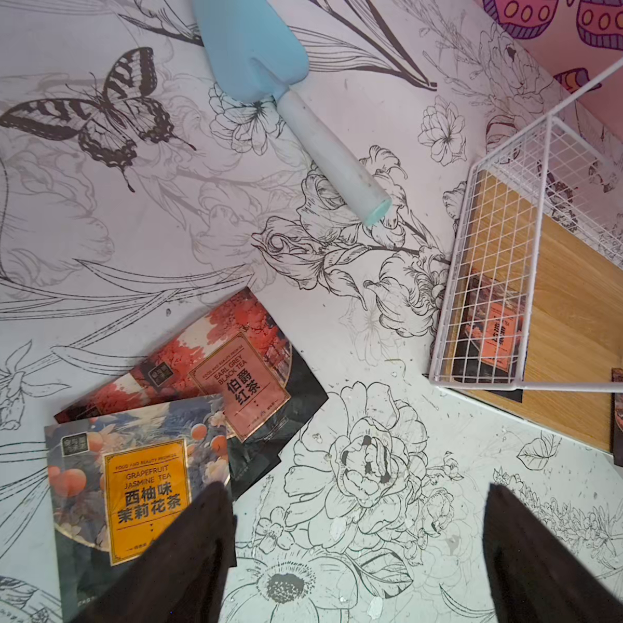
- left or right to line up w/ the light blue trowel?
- Left
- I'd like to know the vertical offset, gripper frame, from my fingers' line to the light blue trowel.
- 0.125 meters up
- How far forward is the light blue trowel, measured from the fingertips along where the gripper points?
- 0.235 meters
